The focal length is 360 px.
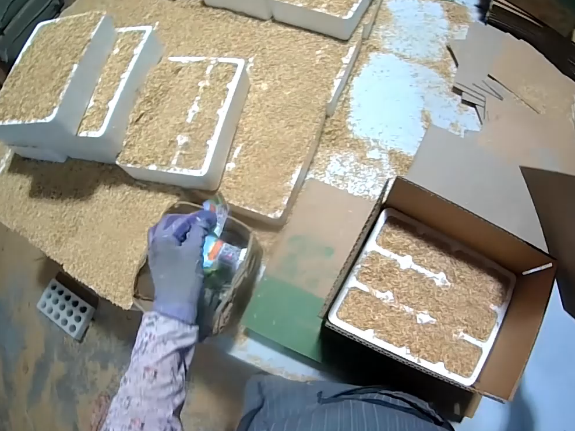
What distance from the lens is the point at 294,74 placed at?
675mm

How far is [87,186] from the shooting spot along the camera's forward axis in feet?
2.10

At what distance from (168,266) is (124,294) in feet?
0.82

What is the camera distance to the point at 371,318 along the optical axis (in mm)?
464

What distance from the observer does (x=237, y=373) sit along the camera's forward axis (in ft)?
4.61

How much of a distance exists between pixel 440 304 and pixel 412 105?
0.44 meters

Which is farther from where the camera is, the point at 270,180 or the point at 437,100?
the point at 437,100

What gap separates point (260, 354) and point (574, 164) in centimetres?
78.1

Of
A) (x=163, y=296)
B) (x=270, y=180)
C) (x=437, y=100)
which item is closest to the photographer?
(x=163, y=296)

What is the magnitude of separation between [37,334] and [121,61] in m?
1.61

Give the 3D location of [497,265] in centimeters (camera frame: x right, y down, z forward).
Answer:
(31.2, 7.5, 46.4)

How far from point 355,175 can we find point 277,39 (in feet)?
1.11

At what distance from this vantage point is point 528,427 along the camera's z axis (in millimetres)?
491

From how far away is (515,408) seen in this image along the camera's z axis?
1.655ft

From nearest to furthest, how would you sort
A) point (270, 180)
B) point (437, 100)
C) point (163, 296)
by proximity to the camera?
1. point (163, 296)
2. point (270, 180)
3. point (437, 100)

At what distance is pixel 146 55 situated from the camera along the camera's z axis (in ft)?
1.91

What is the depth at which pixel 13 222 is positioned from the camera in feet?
2.08

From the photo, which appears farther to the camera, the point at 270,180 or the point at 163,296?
the point at 270,180

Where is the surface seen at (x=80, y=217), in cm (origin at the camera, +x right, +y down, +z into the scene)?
(-40.9, 0.4, 62.3)

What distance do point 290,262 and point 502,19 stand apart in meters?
0.79

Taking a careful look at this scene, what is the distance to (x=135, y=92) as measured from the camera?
0.58 metres

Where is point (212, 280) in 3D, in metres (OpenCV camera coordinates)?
(-0.127, 0.110, 0.588)

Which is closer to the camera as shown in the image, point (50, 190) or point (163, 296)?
point (163, 296)
